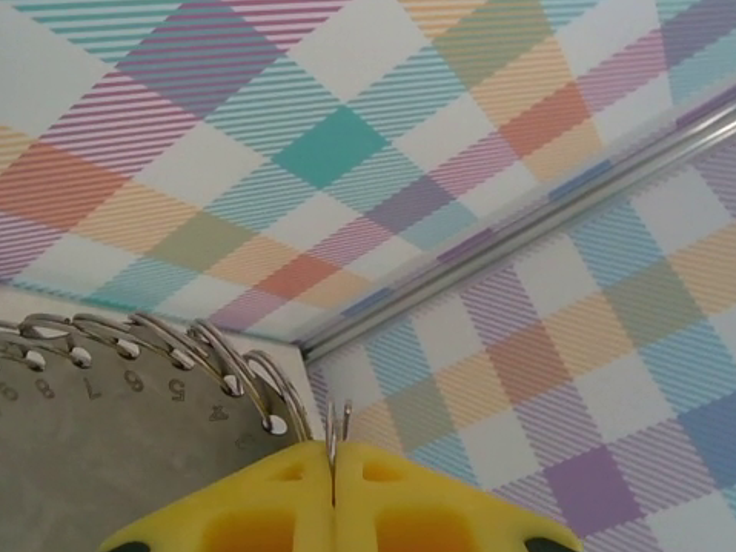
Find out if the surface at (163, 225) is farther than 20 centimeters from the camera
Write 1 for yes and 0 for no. 1
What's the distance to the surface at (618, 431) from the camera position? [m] 0.776 meters from the camera.
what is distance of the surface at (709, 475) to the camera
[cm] Around 72.2 centimeters.
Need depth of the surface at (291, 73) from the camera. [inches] The camera is 18.3 inches from the surface at (291, 73).
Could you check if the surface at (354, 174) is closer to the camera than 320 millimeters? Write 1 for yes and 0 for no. 0
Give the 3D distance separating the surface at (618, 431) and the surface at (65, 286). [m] I'd say 0.671 meters.
